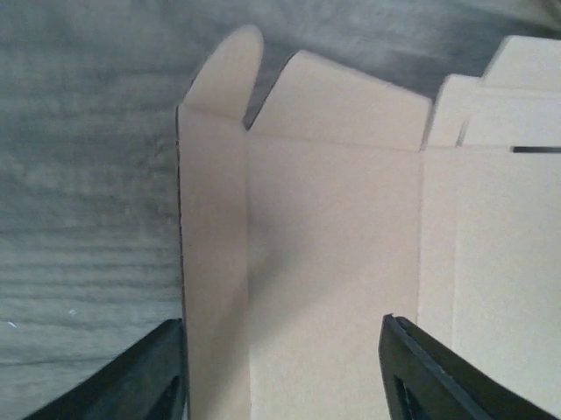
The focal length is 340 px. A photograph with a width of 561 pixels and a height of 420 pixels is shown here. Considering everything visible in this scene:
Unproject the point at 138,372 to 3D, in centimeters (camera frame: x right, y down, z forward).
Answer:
(-2.8, 3.1, 6.6)

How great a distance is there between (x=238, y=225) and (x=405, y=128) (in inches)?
4.81

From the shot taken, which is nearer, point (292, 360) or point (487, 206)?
point (292, 360)

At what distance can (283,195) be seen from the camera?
0.641 ft

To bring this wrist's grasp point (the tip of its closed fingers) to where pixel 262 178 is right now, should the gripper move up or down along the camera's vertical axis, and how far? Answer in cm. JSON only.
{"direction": "up", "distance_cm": 5.4}

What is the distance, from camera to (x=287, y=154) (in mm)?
196

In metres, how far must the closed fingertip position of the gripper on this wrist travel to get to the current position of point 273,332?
0.102

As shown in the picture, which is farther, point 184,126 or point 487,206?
point 487,206

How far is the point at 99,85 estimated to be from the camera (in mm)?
168

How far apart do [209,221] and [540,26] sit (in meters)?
0.284

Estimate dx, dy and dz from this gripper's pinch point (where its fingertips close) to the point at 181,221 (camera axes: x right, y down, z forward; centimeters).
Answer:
(-5.2, -3.0, 7.9)

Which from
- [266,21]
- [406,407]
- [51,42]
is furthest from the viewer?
[266,21]

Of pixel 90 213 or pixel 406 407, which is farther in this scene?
pixel 90 213

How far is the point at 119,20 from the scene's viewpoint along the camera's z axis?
17.1 cm

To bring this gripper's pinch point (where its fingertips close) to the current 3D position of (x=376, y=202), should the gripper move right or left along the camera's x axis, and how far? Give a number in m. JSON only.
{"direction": "right", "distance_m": 0.056}

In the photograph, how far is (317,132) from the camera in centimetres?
20.1

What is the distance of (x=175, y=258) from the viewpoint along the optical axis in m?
0.178

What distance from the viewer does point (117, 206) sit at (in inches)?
6.69

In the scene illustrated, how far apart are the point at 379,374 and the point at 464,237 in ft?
0.350

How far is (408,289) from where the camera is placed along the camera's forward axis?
0.219 metres

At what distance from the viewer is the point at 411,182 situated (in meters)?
0.219

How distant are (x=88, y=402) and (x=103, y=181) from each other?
0.444ft

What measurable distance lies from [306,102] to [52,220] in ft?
0.476

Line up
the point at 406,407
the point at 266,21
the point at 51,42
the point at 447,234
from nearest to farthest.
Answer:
the point at 406,407, the point at 51,42, the point at 266,21, the point at 447,234

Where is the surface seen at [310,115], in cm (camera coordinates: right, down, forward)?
(1.5, -5.7, 19.9)

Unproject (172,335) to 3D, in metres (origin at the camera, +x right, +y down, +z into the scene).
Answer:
(-0.027, 0.030, 0.084)
